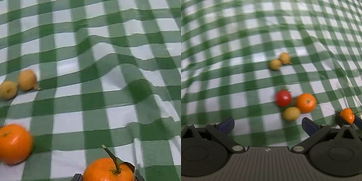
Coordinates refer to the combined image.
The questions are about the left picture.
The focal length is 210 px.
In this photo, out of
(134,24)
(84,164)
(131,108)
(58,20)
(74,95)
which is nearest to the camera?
(84,164)

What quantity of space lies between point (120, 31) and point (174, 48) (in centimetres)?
9.1

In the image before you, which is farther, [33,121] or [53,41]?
[53,41]

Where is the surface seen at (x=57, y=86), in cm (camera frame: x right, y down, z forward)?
(-4.6, -0.6, 29.2)

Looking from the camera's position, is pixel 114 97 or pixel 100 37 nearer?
pixel 114 97

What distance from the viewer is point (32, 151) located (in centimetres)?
19.8

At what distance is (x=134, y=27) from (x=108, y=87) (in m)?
0.132

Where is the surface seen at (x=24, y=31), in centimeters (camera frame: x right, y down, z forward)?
(-12.0, -11.0, 36.4)

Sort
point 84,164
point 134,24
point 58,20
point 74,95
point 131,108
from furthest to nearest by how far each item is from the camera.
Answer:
point 58,20
point 134,24
point 74,95
point 131,108
point 84,164

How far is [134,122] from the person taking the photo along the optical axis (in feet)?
0.703

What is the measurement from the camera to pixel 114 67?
27.6 centimetres

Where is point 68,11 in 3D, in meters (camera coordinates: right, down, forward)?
(-0.042, -0.149, 0.374)

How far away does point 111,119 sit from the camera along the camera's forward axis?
0.739 feet

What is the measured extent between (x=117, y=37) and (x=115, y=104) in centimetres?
13.5

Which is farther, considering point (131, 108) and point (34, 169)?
point (131, 108)

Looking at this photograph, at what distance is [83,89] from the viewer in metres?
0.273

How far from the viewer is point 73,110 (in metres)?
0.243

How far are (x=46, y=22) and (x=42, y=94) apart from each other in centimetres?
15.8

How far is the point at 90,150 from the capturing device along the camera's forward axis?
0.192 m

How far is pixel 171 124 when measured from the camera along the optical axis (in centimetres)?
20.0

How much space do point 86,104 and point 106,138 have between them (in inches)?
2.32

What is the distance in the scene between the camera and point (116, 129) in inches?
8.30

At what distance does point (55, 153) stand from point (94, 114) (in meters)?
0.064
